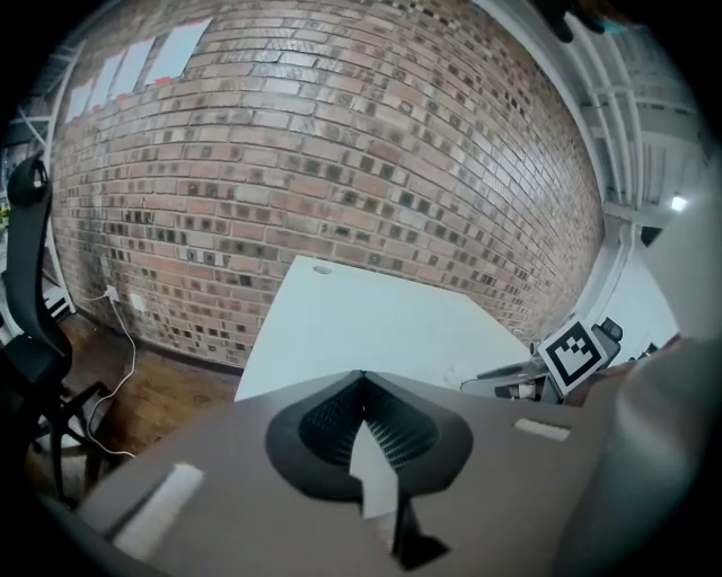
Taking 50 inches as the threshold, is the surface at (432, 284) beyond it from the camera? Nope
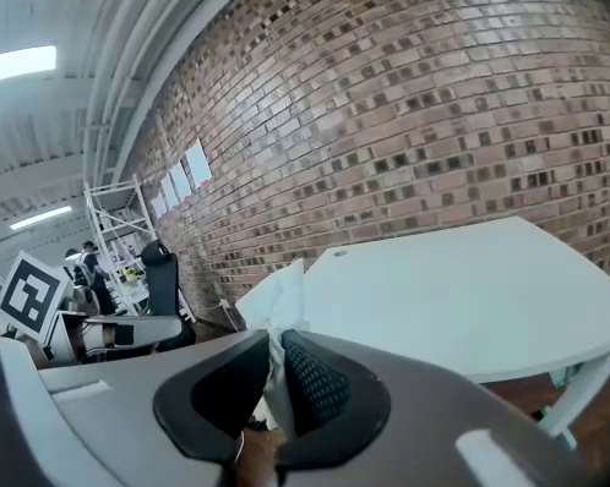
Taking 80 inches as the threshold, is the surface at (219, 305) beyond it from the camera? Nope
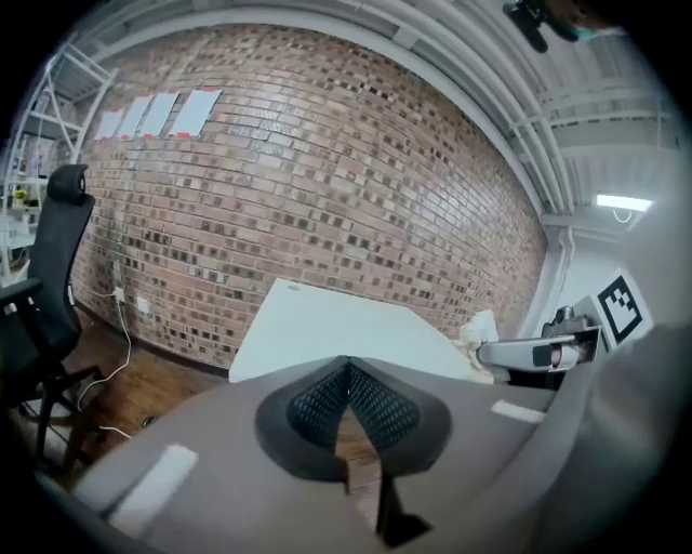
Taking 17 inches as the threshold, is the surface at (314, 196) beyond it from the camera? Yep
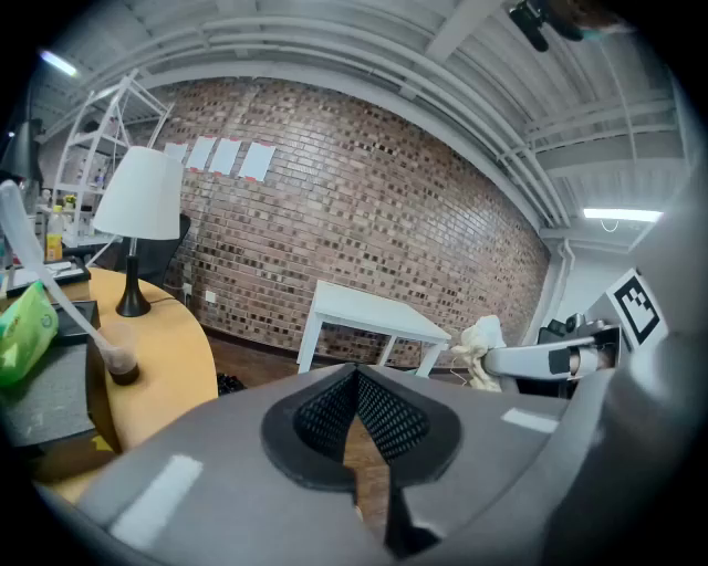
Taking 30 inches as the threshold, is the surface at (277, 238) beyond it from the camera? Yep
